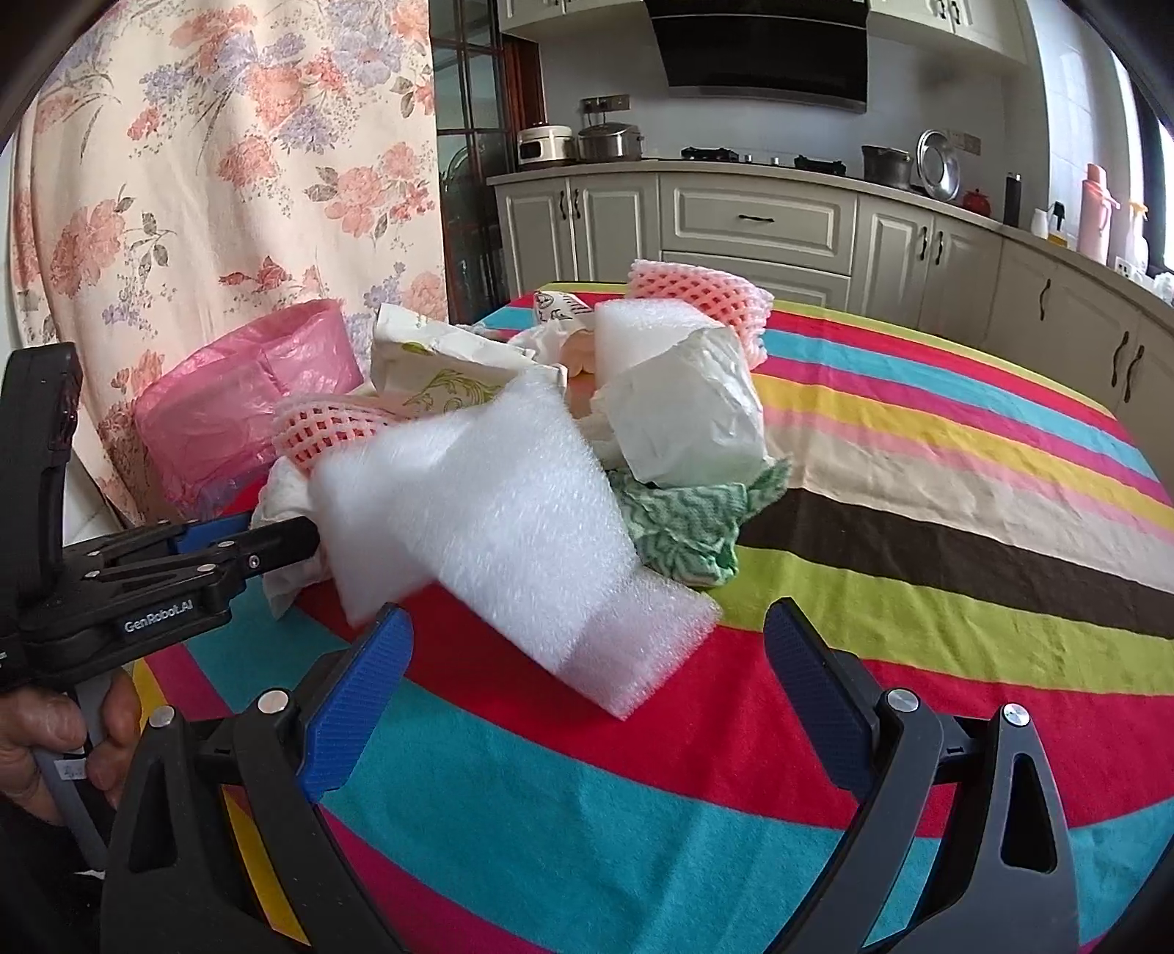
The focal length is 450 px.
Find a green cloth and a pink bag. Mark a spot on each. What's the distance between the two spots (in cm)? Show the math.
Green cloth: pixel (682, 531), depth ≈ 16.1 cm
Pink bag: pixel (205, 419), depth ≈ 24.6 cm
Gap in the image plane ≈ 32.8 cm
Depth gap = 24.6 - 16.1 = 8.5 cm
Distance = √(gap in the image plane² + depth gap²) = √(32.8² + 8.5²) = 33.9 cm
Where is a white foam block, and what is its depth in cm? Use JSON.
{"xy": [633, 329], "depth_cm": 22.2}
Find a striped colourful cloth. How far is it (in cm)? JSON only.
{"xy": [972, 528], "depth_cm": 17.9}
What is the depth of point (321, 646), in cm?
16.6
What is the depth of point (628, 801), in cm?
11.6
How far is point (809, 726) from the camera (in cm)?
7.9
